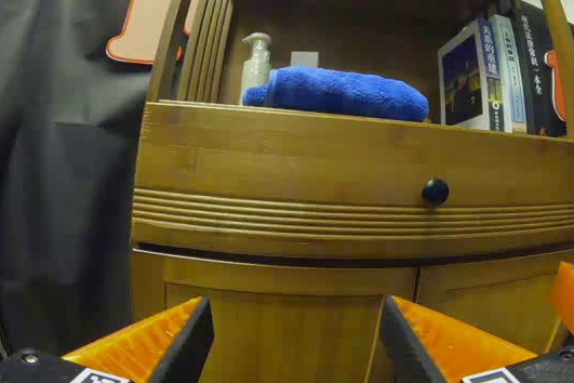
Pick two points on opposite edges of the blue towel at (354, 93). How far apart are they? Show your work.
True size ≈ 16.8 cm
Opposite edges: (265, 85), (427, 100)
Size in pixels = √((427 - 265)² + (100 - 85)²) = 163 px
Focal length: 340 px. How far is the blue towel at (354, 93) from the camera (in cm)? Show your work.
Depth = focal length · true size / size in pixels = 340 · 16.8 / 163 = 35.0 cm
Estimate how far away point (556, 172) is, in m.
0.31
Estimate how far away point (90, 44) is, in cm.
64.7
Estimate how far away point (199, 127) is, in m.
0.29
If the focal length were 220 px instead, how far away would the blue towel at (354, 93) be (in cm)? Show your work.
Depth = focal length · true size / size in pixels = 220 · 16.8 / 163 = 22.7 cm
